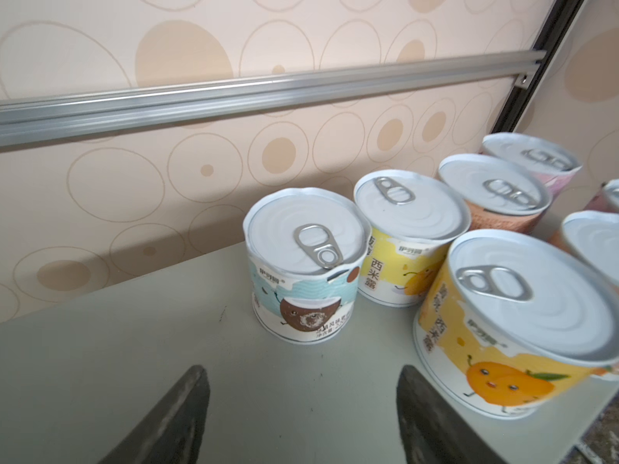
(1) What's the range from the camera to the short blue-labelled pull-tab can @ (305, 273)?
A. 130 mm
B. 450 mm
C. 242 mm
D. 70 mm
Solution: A
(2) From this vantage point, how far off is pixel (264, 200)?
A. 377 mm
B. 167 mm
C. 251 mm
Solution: B
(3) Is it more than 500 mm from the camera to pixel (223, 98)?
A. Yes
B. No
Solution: B
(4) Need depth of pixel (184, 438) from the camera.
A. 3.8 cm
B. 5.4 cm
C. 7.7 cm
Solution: C
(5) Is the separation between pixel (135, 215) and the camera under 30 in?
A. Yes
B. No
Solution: A
